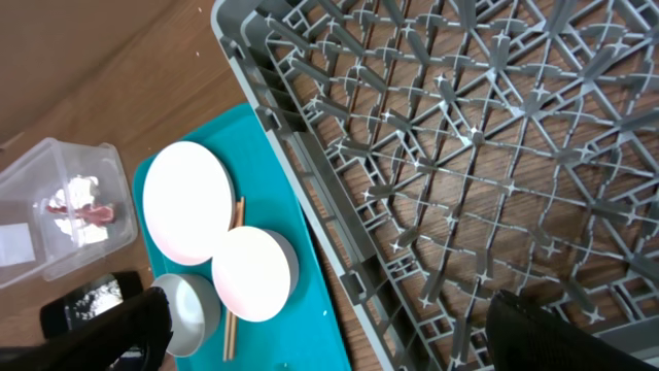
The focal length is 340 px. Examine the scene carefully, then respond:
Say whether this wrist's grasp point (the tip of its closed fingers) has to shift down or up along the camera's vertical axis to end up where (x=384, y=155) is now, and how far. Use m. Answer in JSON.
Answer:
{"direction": "up", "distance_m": 0.067}

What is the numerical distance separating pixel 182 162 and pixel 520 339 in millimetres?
517

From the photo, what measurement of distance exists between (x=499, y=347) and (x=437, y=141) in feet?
0.939

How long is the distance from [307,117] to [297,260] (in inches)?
7.20

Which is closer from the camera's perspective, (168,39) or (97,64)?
(168,39)

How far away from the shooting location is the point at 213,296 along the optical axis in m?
0.487

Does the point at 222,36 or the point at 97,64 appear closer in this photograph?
the point at 222,36

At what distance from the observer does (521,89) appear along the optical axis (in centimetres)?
32.1

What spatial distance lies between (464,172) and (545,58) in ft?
0.416

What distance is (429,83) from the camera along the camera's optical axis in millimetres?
361

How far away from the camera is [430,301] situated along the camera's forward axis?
292mm

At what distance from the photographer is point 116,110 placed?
0.607 m

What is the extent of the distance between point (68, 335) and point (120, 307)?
1.3 centimetres

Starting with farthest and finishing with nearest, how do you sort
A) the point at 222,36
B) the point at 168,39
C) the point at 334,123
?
1. the point at 168,39
2. the point at 334,123
3. the point at 222,36

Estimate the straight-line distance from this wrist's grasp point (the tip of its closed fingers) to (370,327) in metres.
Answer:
0.227

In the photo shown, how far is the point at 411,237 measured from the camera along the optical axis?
1.115ft

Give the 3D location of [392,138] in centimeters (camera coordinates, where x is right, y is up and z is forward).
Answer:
(7.4, 5.0, 37.4)

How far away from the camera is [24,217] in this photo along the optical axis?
68.4 cm

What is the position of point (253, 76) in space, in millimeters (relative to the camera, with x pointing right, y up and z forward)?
(-82, 121, 376)

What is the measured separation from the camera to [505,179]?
319 millimetres

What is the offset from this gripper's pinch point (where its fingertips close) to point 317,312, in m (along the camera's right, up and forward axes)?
(-0.011, -0.132, 0.338)

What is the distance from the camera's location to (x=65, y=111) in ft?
2.233

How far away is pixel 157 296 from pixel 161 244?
49.1 cm

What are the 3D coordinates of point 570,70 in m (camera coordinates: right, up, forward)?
(0.224, 0.104, 0.303)

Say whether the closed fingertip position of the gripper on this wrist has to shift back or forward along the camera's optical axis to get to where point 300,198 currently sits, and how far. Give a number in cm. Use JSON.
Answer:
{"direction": "forward", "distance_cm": 23.0}

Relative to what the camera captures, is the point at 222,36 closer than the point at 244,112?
Yes

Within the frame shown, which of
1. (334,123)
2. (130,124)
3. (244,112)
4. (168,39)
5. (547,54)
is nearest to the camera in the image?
(547,54)
